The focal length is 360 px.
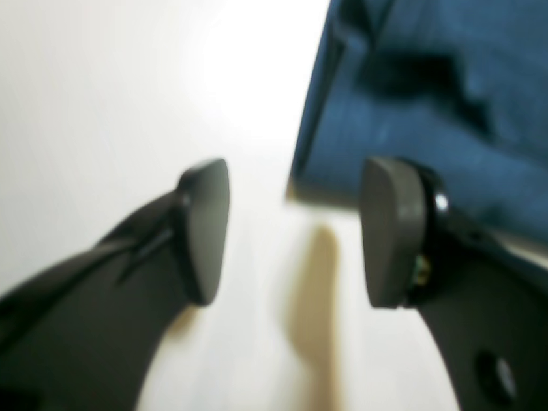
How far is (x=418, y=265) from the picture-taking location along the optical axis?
0.275 feet

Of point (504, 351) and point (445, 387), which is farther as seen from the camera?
point (445, 387)

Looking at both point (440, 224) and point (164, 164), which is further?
point (164, 164)

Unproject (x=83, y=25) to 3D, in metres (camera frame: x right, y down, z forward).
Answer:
(-0.073, -0.069, 0.141)

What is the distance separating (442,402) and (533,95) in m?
0.149

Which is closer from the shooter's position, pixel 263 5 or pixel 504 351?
pixel 504 351

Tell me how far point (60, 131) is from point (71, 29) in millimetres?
40

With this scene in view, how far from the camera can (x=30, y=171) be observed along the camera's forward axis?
13.6 centimetres

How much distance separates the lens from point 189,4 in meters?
0.146

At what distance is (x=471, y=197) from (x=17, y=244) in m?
0.184

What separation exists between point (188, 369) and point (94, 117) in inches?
4.04

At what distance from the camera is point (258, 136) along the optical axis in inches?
5.75

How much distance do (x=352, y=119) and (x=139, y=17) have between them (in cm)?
9.5

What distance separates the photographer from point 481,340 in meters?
0.068

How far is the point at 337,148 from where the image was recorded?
0.485 feet

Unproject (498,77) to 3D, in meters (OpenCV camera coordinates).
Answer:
(0.105, -0.060, 0.158)

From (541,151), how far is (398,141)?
7.4 cm

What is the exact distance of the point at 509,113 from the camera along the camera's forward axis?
0.158 meters

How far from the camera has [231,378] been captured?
5.55 inches

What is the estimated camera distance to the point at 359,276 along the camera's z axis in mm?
148

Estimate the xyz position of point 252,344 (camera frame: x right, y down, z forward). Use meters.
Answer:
(-0.008, 0.055, 0.143)
